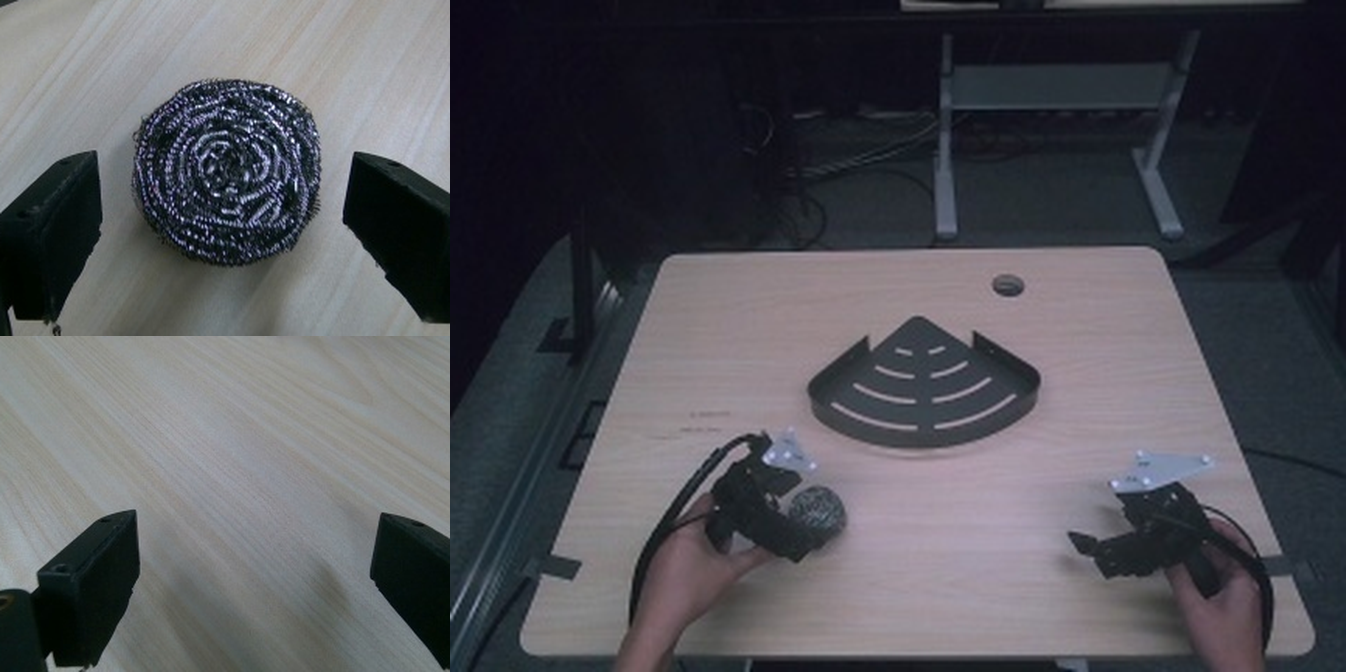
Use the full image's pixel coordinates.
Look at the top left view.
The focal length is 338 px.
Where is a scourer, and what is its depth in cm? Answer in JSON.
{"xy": [227, 169], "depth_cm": 9.2}
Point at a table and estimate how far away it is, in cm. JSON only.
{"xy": [408, 58], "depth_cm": 14.5}
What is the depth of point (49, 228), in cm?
6.8
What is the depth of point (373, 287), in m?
0.124
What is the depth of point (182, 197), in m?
0.092
